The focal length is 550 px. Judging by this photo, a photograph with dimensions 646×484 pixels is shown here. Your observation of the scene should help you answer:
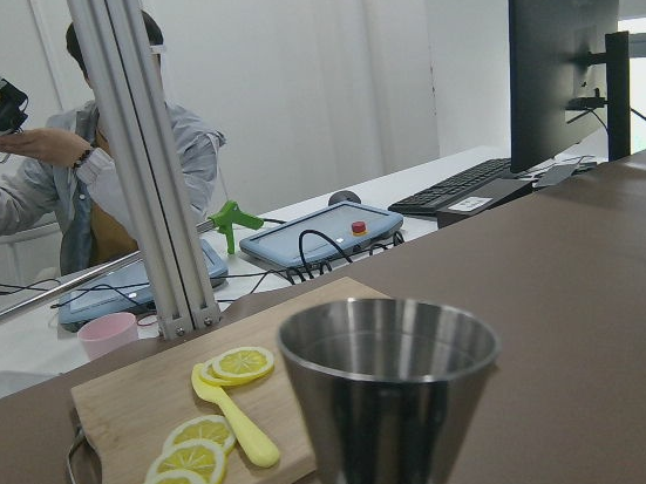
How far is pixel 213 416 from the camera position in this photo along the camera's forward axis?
0.450 m

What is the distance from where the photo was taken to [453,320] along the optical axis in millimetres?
133

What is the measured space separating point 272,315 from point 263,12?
7.616 feet

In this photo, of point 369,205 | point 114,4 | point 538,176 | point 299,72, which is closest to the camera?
point 114,4

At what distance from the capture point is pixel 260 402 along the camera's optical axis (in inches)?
18.26

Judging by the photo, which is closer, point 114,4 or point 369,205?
point 114,4

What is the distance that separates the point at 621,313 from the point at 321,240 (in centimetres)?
63.5

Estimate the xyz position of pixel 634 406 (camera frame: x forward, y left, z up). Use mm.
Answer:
(411, -237, -125)

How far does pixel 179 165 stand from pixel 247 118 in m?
2.171

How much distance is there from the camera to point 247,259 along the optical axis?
1.133 meters

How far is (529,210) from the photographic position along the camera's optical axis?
33.31 inches

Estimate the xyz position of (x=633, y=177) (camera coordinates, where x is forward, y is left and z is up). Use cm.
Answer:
(92.0, -53.2, 11.0)

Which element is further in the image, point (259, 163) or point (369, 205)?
point (259, 163)

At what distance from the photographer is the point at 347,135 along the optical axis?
9.284 ft

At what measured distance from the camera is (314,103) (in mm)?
2843

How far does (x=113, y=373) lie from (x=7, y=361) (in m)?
0.441

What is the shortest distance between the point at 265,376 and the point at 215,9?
92.52 inches

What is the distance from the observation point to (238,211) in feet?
3.761

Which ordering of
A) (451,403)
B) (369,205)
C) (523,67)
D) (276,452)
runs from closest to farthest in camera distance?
(451,403)
(276,452)
(523,67)
(369,205)

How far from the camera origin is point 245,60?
260.8cm

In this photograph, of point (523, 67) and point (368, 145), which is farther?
point (368, 145)

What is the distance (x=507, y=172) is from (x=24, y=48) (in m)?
1.905

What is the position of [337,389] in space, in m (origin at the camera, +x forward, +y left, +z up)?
(0.107, -0.003, -0.029)
